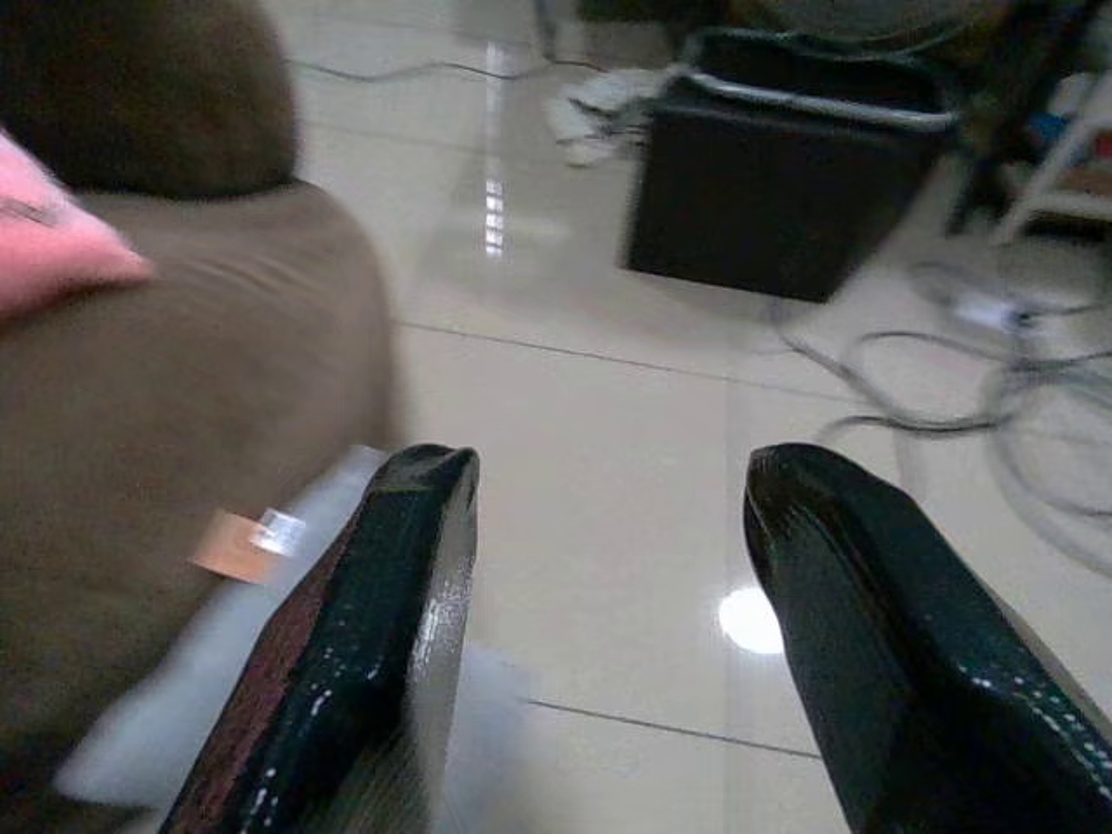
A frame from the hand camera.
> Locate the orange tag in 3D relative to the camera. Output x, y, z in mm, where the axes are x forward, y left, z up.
(507, 232, -101)
